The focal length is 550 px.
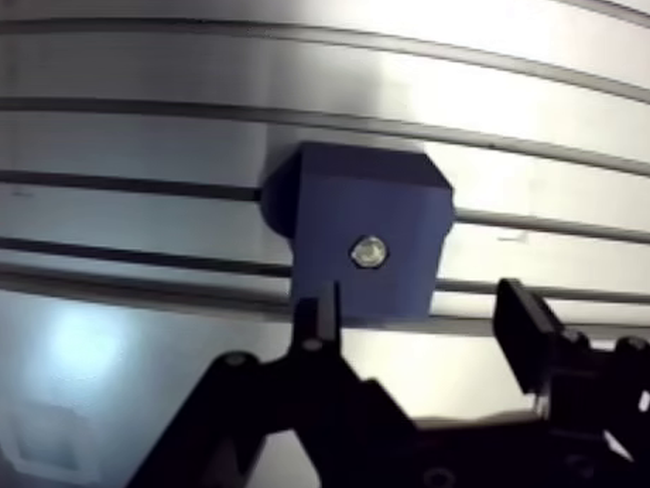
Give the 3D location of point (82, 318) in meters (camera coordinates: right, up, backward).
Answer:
(-0.169, -0.052, -0.350)

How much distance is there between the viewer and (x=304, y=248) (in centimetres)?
26.8

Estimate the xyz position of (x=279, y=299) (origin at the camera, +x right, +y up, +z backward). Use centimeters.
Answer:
(-3.1, -3.7, -36.1)

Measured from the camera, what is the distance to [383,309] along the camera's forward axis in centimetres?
28.4

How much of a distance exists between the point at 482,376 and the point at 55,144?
13.25 inches

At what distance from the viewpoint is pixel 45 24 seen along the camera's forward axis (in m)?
0.283

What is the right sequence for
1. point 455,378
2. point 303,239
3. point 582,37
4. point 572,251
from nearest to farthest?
point 303,239 → point 582,37 → point 572,251 → point 455,378

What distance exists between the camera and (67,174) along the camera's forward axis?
0.323 metres

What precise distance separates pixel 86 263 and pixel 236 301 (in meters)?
0.108

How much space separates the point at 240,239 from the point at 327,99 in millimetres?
103

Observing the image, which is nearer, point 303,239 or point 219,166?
point 303,239

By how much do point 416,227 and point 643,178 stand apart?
0.190 metres

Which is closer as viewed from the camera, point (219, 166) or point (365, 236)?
point (365, 236)

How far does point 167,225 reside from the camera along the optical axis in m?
0.336

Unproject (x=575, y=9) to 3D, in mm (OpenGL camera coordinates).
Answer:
(153, 143, -283)

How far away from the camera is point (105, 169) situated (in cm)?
31.9

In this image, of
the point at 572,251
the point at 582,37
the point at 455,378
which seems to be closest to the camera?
the point at 582,37

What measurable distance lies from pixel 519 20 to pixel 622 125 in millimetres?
100

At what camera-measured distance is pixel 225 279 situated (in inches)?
13.95

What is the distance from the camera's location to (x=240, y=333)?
0.357m

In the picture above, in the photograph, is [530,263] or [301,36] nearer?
[301,36]

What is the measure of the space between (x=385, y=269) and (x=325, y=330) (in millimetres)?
137

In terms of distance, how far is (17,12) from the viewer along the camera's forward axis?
0.901 ft
